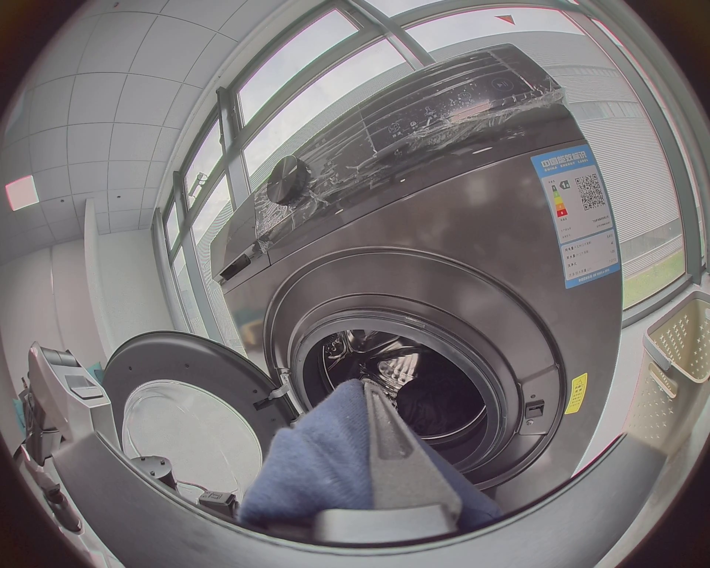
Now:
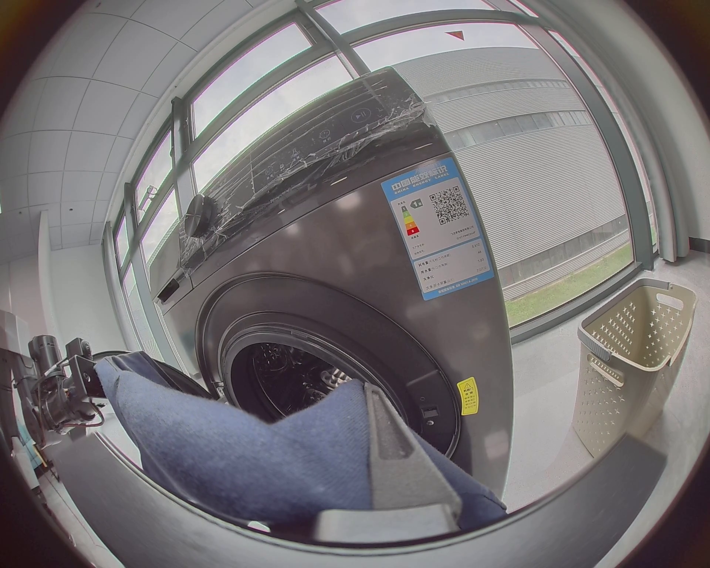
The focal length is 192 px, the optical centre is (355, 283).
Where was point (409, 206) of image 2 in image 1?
[559, 186]
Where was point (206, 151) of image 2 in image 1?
[255, 139]
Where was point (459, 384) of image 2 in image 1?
[574, 380]
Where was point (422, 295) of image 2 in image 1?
[564, 282]
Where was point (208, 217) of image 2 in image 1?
[301, 181]
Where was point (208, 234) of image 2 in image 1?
[300, 200]
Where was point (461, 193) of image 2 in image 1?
[599, 181]
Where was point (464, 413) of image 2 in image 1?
[567, 411]
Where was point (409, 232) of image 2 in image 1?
[559, 213]
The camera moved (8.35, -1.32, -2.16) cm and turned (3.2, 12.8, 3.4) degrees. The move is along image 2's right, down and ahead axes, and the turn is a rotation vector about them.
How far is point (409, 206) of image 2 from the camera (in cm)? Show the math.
Same point in image 1: (559, 186)
Lens distortion: too large to triangulate
Estimated depth ≈ 15.4 cm
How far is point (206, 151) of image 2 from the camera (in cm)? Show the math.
Same point in image 1: (255, 139)
Lens distortion: too large to triangulate
Estimated depth ≈ 108.2 cm
